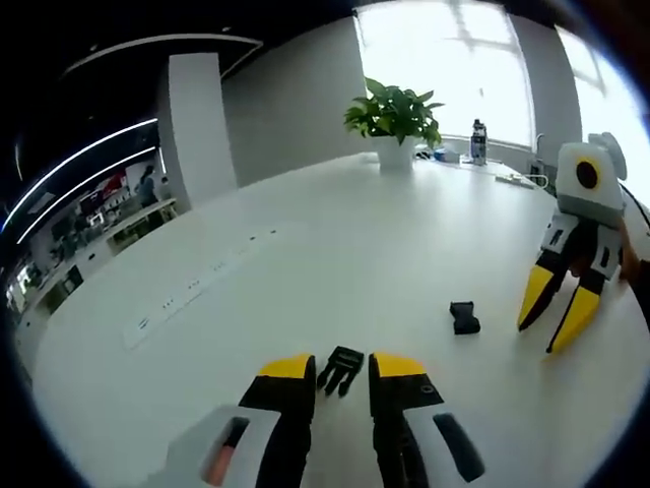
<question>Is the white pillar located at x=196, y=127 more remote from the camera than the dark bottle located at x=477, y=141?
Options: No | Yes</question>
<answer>Yes</answer>
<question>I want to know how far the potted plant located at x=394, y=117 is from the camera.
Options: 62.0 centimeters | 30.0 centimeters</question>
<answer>62.0 centimeters</answer>
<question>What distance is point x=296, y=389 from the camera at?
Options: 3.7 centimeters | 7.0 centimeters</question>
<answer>7.0 centimeters</answer>
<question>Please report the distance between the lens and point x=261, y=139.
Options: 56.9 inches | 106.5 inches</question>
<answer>106.5 inches</answer>
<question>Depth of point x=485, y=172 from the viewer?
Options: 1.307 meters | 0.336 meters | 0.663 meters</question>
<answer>0.663 meters</answer>
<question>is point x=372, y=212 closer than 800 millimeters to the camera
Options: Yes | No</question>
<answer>Yes</answer>
